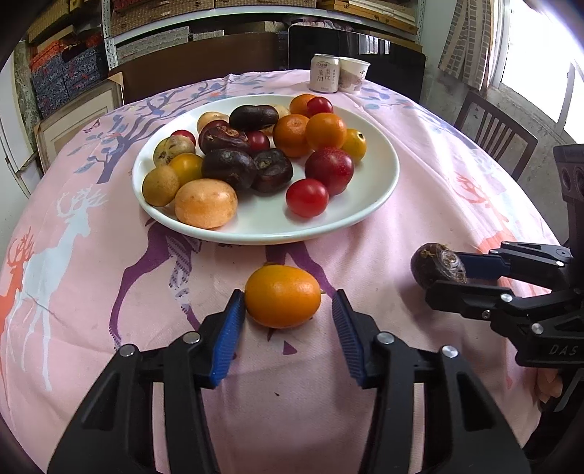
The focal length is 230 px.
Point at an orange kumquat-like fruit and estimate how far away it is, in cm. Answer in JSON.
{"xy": [283, 295], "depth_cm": 10.6}
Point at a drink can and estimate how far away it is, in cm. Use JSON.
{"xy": [324, 77], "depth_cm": 38.0}
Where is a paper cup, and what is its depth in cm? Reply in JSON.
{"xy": [353, 79], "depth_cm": 39.0}
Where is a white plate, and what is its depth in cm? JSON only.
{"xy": [379, 197], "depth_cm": 14.8}
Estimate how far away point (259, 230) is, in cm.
15.6
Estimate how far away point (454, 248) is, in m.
0.155
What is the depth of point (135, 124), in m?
0.307
